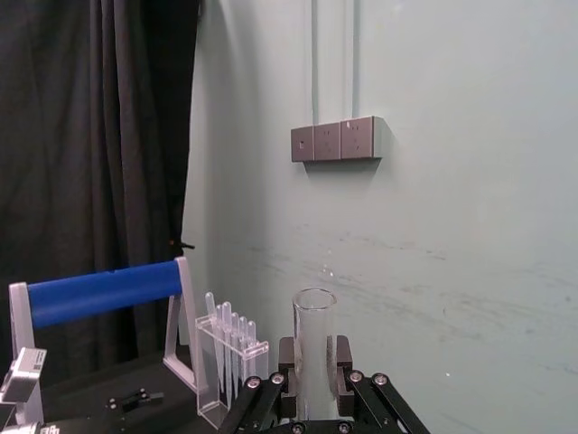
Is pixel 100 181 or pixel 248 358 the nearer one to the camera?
pixel 248 358

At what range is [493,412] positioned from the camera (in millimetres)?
633

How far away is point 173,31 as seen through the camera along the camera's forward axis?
1186mm

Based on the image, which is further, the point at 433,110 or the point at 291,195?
the point at 291,195

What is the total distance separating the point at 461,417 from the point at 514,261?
1.074 feet

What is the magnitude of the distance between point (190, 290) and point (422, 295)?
1.575 ft

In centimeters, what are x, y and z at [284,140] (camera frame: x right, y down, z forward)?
(-2.4, -23.5, 101.9)

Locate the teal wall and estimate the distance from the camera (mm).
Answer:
(451,226), 665 mm

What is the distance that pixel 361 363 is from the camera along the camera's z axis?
2.837 feet

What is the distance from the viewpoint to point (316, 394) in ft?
0.474

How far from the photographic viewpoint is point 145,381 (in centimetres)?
77.8

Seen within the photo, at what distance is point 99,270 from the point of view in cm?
108.7

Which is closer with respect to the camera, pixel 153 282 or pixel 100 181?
pixel 153 282

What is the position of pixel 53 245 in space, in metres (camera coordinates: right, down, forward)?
(-0.754, 0.072, 1.113)

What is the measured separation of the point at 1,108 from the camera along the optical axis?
1025 millimetres

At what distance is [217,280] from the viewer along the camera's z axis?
4.596 ft

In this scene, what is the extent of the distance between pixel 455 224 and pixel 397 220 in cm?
12.4

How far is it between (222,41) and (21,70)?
2.010 feet
